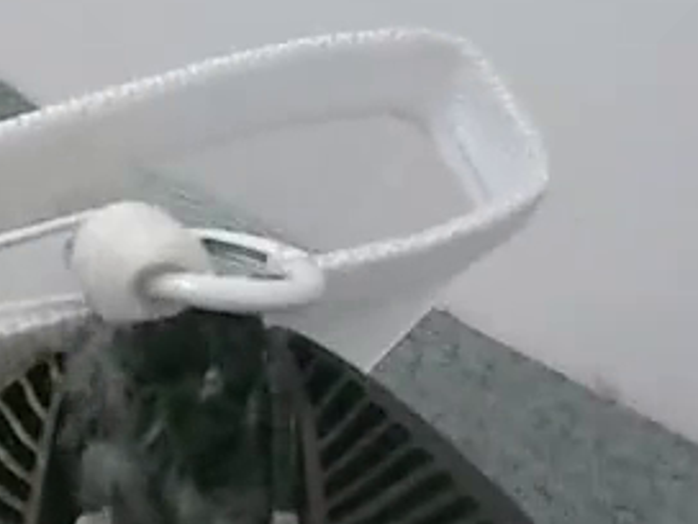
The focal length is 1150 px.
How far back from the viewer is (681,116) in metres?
0.469

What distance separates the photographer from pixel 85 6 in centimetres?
54.6

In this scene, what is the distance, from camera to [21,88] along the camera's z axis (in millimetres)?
588

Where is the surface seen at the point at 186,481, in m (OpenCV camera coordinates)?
(-0.016, 0.022, 0.118)

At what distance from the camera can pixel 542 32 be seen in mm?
471

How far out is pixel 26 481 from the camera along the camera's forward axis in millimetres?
107

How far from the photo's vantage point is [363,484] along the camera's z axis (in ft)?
0.348

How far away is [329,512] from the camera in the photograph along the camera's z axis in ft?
0.341

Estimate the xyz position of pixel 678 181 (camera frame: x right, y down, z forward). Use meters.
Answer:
(0.135, -0.034, 0.486)

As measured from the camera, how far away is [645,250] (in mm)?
510

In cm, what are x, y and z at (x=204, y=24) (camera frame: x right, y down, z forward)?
(-6.7, -11.1, 52.9)

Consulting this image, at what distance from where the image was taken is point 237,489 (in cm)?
11.9
